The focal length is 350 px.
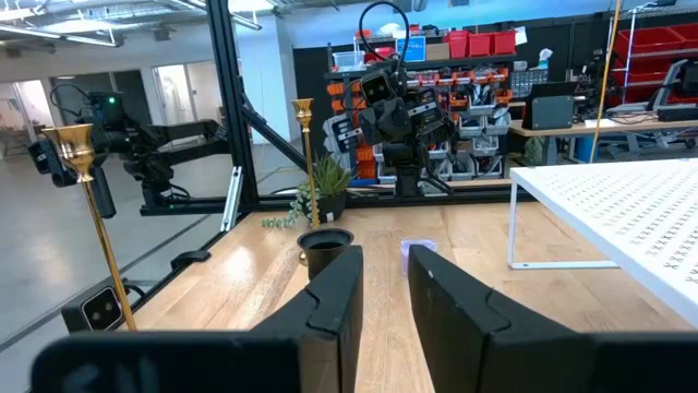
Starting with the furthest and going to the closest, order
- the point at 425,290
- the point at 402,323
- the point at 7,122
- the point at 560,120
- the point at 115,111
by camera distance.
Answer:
the point at 7,122
the point at 560,120
the point at 115,111
the point at 402,323
the point at 425,290

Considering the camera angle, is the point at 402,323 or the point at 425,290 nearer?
the point at 425,290

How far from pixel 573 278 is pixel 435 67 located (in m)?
1.872

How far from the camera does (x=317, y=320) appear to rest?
61 millimetres

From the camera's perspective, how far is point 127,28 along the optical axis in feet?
12.231

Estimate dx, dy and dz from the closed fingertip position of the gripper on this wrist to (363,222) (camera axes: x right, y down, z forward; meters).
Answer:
(0.015, 0.026, 0.575)

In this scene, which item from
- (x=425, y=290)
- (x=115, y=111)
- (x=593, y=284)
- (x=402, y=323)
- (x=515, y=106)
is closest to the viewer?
(x=425, y=290)

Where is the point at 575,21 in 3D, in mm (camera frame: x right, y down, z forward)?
(2318, -1830, 3592)

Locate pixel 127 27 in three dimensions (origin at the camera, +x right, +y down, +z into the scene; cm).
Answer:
(-238.7, -182.9, 372.8)

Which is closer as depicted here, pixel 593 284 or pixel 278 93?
pixel 593 284

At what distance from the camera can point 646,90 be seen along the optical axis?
3398 mm

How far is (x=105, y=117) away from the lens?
75.1cm

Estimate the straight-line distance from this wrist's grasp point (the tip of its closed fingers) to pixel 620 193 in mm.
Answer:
321

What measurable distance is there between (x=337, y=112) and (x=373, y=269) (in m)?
2.257

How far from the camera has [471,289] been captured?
7.4 cm

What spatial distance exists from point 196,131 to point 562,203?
84.1 cm

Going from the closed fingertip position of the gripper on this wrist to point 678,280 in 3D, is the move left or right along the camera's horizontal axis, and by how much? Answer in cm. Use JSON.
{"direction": "right", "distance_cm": 16.6}

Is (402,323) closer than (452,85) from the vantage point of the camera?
Yes

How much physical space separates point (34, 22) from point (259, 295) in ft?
15.940

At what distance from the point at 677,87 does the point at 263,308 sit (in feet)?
12.062

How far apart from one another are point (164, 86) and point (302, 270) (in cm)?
415.3

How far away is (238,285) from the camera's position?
1.616 feet

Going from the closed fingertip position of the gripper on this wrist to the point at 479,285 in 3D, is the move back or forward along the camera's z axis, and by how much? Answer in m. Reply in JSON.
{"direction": "back", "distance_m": 0.033}

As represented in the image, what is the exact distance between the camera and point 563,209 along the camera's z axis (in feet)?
0.983

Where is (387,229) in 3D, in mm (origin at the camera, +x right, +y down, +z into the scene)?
(68, 56, 638)

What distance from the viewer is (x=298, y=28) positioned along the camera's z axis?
153.18 inches

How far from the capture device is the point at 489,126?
209.7 cm
